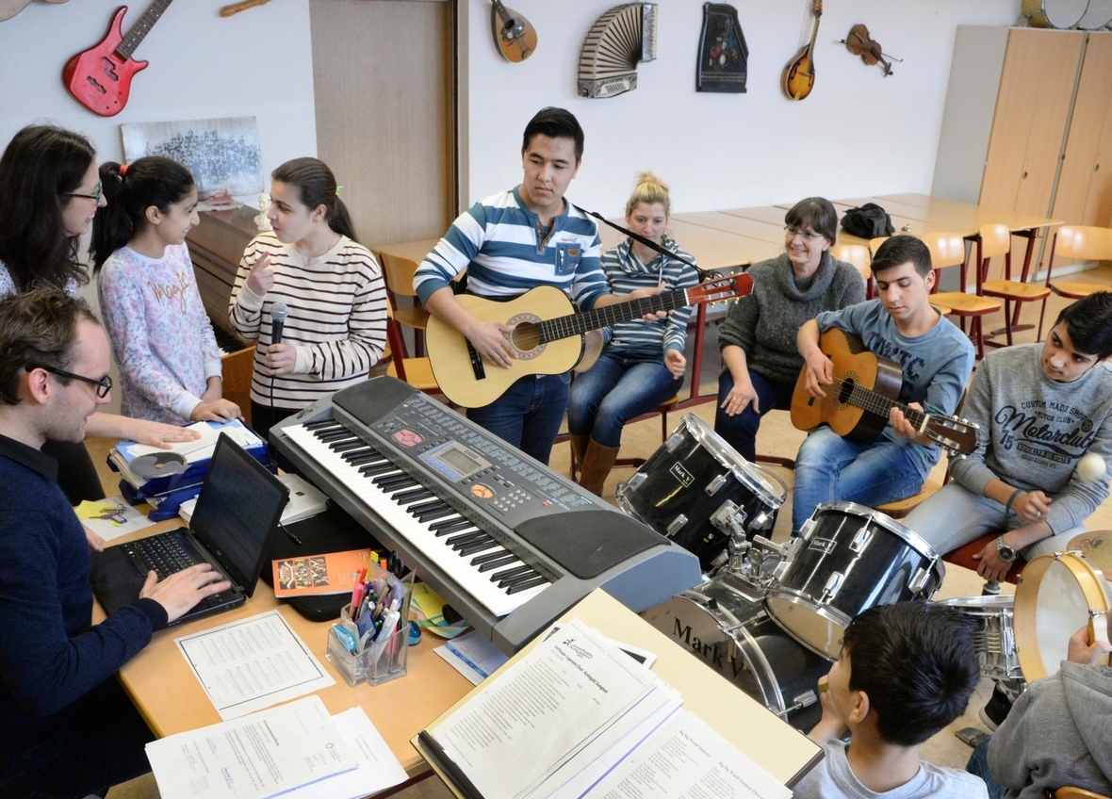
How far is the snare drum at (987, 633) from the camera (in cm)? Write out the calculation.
Edge pixels: (992, 595), (992, 679)
True size: about 19.8 cm
Apparent size = 679 - 595 = 84 px
Focal length: about 870 px
Depth = focal length * true size / apparent size = 870 * 19.8 / 84 = 205.1 cm
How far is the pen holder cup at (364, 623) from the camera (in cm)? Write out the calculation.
Edge pixels: (370, 560), (362, 682)
True size: about 20.2 cm
Apparent size = sqrt((370 - 362)^2 + (682 - 560)^2) = 122 px
Depth = focal length * true size / apparent size = 870 * 20.2 / 122 = 144.0 cm
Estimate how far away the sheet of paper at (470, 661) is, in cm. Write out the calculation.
Edge pixels: (434, 650), (507, 660)
True size: about 12.8 cm
Apparent size = sqrt((507 - 434)^2 + (660 - 650)^2) = 74 px
Depth = focal length * true size / apparent size = 870 * 12.8 / 74 = 150.5 cm
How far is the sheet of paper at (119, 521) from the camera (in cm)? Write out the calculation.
Edge pixels: (74, 507), (154, 523)
True size: about 17.6 cm
Apparent size = sqrt((154 - 74)^2 + (523 - 507)^2) = 82 px
Depth = focal length * true size / apparent size = 870 * 17.6 / 82 = 186.7 cm
